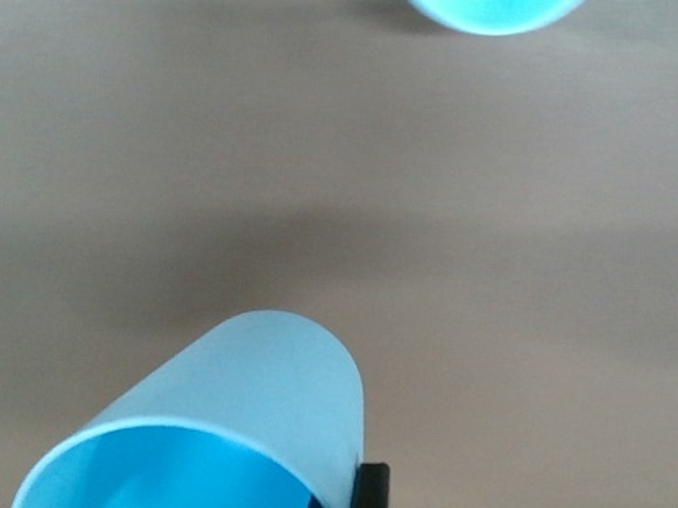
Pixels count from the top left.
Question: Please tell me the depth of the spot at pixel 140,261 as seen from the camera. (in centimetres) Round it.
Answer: 36cm

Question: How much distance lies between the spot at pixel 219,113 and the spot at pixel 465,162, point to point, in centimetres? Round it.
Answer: 12cm

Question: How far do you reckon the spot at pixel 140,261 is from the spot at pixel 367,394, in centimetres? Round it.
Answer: 15cm

